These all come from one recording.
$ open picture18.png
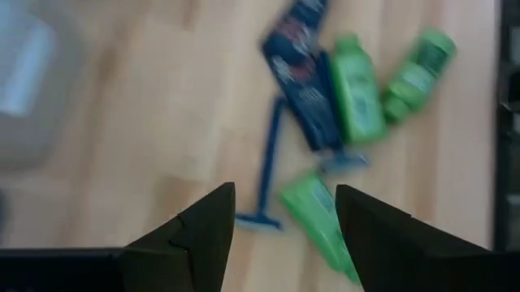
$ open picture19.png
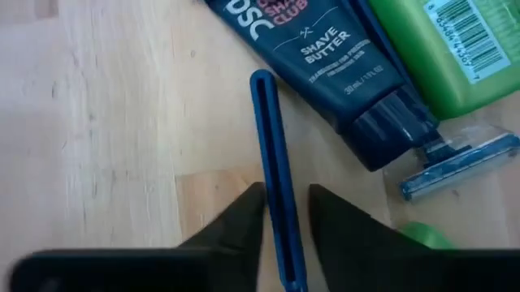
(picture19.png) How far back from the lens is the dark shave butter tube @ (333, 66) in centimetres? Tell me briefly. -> The dark shave butter tube @ (333, 66) sits about 8.3 cm away.
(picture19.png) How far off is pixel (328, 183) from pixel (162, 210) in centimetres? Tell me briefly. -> roughly 6.4 cm
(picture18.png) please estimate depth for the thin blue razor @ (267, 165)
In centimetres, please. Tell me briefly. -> About 22.8 cm.
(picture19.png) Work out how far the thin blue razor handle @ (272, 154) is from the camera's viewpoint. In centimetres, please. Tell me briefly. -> The camera is 9.2 cm from the thin blue razor handle @ (272, 154).
